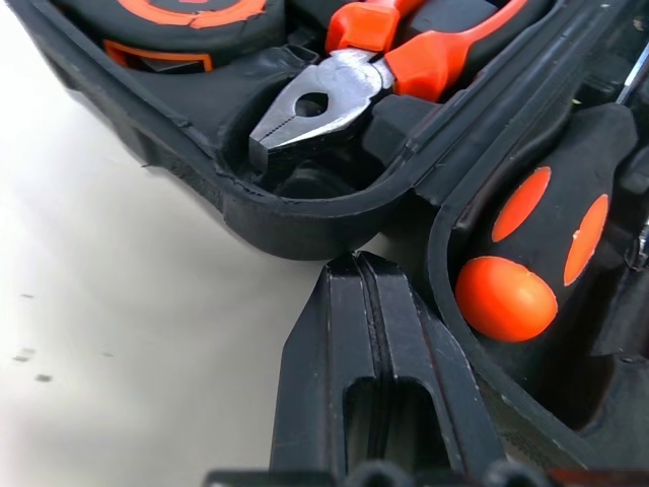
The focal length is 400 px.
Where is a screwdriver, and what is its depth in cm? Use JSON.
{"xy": [525, 268], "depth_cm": 8.8}
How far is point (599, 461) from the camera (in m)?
0.065
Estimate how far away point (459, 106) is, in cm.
9.3
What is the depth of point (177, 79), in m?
0.096
